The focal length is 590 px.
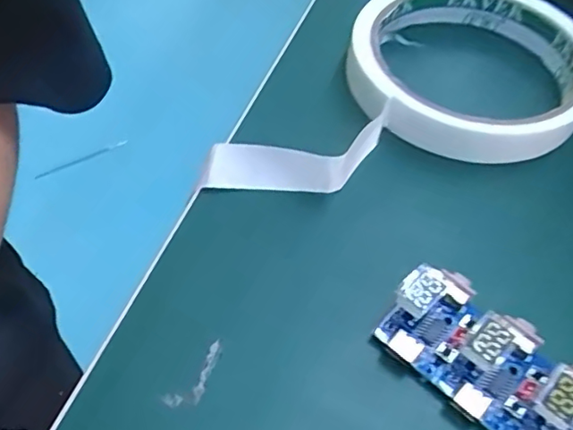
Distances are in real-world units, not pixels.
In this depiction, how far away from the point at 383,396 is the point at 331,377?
0.050 feet

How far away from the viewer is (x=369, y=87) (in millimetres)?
219

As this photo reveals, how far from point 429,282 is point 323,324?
0.112ft

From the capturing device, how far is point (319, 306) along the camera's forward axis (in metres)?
0.18

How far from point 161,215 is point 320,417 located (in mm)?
1971

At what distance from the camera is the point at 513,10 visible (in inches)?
10.00

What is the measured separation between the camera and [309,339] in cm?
17.7

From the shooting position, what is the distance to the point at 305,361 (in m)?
0.17

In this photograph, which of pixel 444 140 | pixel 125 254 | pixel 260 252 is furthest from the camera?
pixel 125 254

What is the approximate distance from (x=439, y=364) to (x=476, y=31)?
0.17 metres

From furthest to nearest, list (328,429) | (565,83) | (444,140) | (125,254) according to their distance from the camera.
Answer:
(125,254)
(565,83)
(444,140)
(328,429)

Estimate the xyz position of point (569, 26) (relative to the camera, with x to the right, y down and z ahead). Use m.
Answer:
(0.112, -0.075, 0.245)

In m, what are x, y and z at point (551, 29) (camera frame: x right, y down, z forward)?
(0.107, -0.075, 0.250)

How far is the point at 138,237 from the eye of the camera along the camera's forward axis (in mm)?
2216

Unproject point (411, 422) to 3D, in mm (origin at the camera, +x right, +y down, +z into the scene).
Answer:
(35, 58, 163)

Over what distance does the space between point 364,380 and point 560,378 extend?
51 mm

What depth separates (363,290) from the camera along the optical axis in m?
0.19

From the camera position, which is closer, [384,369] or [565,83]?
[384,369]

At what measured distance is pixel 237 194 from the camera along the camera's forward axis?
199 mm

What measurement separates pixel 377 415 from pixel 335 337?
25 millimetres

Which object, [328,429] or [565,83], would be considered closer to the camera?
[328,429]

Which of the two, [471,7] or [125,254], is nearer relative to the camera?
[471,7]

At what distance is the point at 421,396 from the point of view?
0.546ft
